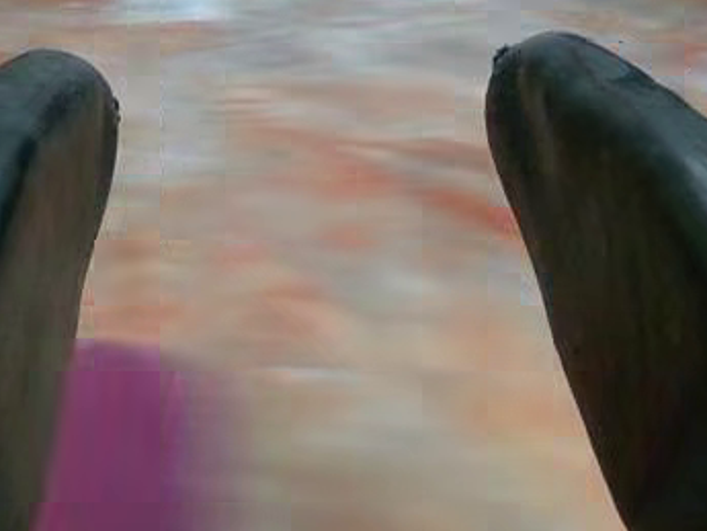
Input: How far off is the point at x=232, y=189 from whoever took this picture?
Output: 0.434 meters
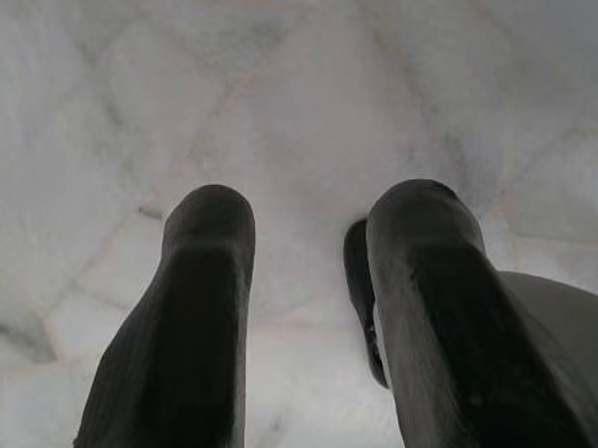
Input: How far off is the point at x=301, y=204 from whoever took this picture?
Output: 0.619 meters
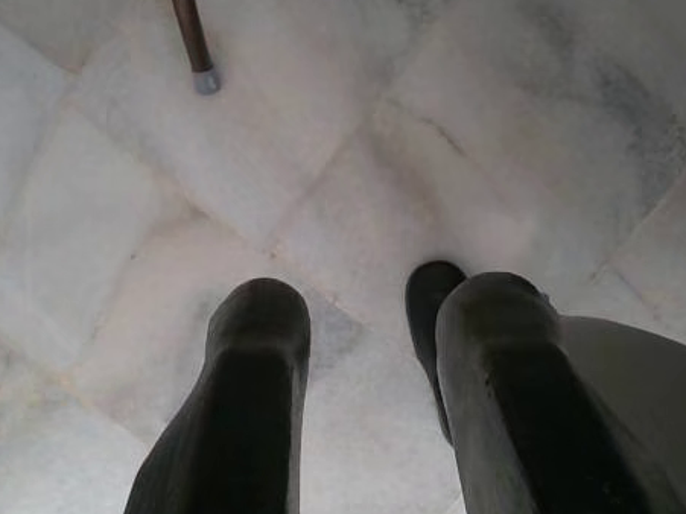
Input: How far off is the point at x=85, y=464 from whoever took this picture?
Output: 0.633 meters
